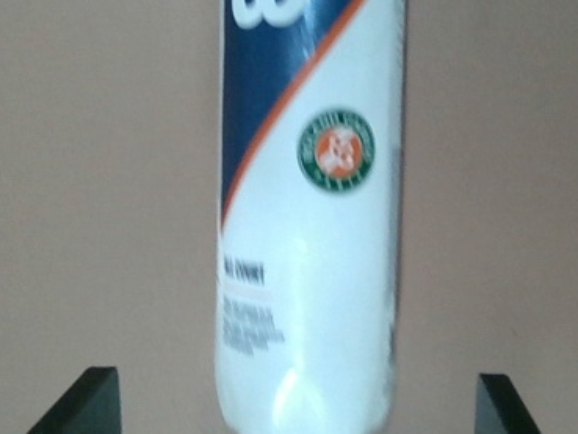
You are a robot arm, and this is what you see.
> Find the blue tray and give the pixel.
I can't see the blue tray here.
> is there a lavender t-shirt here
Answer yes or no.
no
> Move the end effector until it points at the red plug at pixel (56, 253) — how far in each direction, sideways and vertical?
I can't see the red plug here.
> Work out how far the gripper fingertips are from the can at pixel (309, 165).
8.4 centimetres
